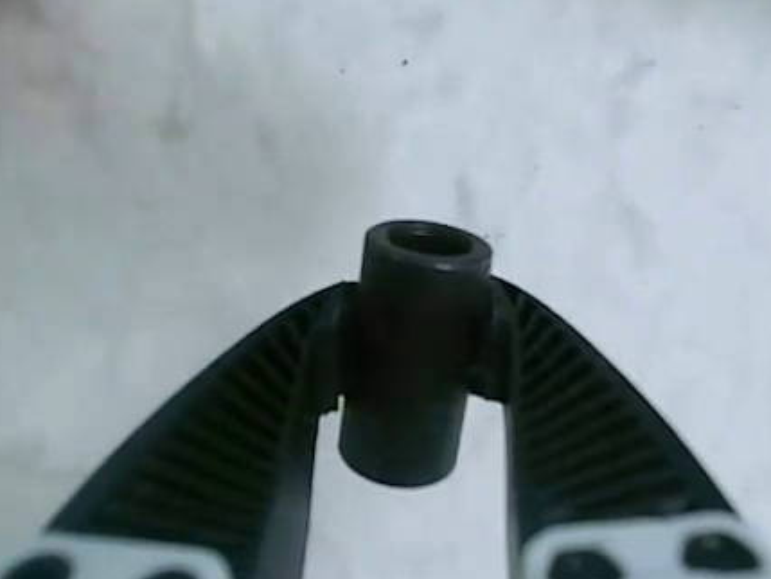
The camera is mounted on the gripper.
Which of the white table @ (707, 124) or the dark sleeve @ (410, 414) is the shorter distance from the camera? the dark sleeve
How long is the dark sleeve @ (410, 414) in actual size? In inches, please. 1.6 in, roughly.
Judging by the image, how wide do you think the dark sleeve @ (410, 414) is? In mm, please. About 19 mm.
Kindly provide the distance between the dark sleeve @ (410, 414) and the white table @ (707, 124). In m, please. I get 0.094 m.
